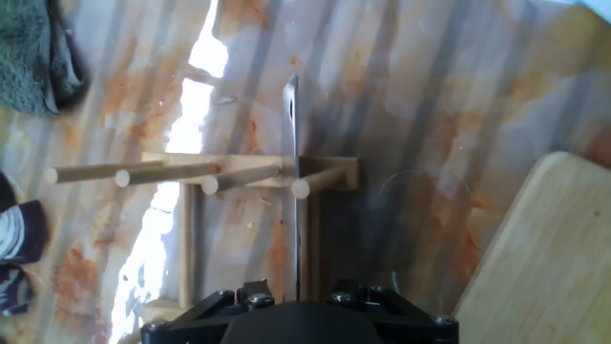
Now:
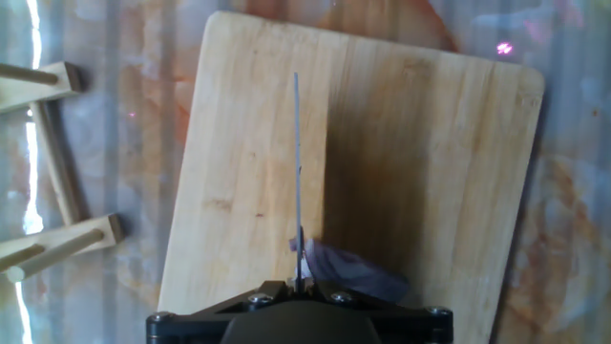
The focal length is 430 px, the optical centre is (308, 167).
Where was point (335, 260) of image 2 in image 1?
out of view
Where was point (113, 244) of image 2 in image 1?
out of view
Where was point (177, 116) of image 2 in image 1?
[460, 245]
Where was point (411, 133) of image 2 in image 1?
out of view
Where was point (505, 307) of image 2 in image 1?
out of view
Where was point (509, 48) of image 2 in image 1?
out of view
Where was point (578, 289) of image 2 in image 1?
out of view
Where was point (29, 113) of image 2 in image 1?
hidden
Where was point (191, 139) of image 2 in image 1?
[481, 286]
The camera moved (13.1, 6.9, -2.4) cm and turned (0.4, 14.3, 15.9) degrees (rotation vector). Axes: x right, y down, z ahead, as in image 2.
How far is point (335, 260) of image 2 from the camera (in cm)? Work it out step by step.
In image 1: out of view, so can't triangulate
Estimated depth ≈ 28.9 cm
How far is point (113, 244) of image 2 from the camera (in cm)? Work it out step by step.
In image 1: out of view, so can't triangulate
Estimated depth ≈ 30.5 cm
